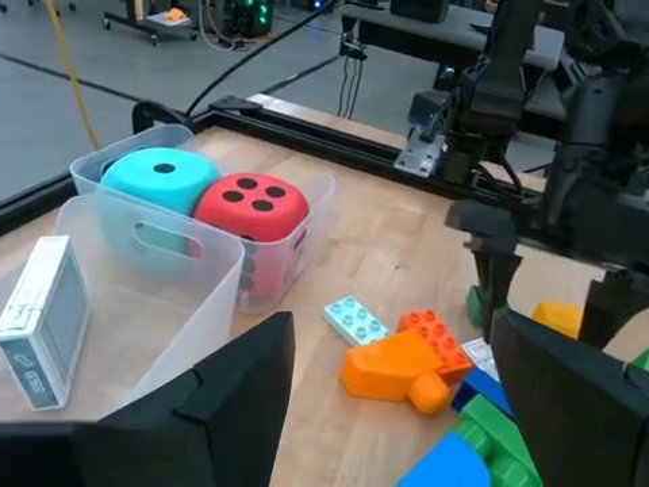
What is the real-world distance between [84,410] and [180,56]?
4.11 meters

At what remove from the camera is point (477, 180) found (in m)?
0.60

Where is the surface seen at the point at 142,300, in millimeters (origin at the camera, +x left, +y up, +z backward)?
(146, -46, -360)

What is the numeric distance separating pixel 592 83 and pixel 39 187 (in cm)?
48.2

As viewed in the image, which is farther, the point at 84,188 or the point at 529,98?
the point at 529,98

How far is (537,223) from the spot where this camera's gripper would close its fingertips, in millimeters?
219

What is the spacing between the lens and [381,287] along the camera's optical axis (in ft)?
1.38

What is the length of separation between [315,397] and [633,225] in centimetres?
22.9

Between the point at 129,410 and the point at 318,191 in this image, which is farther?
the point at 318,191

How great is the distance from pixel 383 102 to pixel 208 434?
3.40 meters

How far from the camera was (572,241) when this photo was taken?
25.6cm

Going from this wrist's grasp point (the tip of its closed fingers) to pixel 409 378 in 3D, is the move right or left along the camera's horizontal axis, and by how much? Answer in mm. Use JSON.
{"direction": "right", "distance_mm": 43}

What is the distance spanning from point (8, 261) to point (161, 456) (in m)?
0.41

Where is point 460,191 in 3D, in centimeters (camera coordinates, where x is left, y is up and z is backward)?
(-18.4, 7.0, -58.5)

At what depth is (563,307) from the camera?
15.04 inches

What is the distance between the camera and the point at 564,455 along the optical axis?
2.91 inches

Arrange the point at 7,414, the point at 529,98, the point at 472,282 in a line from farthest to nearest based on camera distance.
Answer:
the point at 529,98 → the point at 472,282 → the point at 7,414

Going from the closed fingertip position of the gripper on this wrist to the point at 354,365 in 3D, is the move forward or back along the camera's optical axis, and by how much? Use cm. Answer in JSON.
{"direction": "forward", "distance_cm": 19.4}

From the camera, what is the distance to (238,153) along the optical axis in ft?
1.98

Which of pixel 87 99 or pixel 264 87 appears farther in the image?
pixel 264 87

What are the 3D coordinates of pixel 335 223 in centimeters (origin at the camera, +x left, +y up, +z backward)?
(-1.4, 2.2, -49.7)

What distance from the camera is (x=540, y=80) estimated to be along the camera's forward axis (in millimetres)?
973

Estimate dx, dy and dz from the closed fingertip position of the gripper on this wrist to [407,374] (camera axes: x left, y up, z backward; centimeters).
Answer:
(-4.2, -7.1, -19.4)

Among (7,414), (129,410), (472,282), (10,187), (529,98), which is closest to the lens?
(129,410)

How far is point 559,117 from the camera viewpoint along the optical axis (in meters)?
0.86

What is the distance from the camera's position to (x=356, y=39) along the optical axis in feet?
3.28

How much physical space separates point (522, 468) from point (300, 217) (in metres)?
0.24
